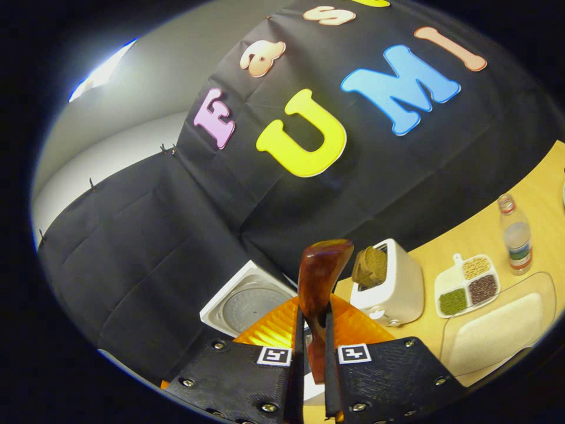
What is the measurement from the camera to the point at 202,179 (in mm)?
1151

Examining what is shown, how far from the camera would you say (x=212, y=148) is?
994mm

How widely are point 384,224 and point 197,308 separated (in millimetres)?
990

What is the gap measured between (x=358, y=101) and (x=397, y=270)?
0.64 metres

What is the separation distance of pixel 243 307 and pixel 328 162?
632 mm

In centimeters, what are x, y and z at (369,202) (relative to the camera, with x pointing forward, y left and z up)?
(68.7, -34.1, 4.5)

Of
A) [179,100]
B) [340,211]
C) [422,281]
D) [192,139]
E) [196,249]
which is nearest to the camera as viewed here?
[422,281]

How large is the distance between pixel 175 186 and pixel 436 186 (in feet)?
4.67

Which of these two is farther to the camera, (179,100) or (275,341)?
(179,100)

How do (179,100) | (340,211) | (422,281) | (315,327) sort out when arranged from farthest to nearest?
(179,100), (340,211), (422,281), (315,327)

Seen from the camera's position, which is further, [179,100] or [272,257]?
[179,100]

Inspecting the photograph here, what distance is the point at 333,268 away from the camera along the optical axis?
90 millimetres

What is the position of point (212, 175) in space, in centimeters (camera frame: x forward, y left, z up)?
(108.4, 43.9, 25.3)

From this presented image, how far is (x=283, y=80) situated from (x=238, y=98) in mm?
273

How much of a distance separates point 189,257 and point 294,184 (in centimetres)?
70.4

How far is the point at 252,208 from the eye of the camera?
100.4 cm

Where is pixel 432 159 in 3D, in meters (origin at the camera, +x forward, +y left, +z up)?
(0.482, -0.516, 0.218)

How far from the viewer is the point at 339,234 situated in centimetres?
81.5

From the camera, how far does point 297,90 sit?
24.03 inches

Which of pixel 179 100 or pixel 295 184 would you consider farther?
pixel 179 100

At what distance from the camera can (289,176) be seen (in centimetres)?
80.3

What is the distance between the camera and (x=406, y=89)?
1.317ft

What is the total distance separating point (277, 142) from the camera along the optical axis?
2.479ft
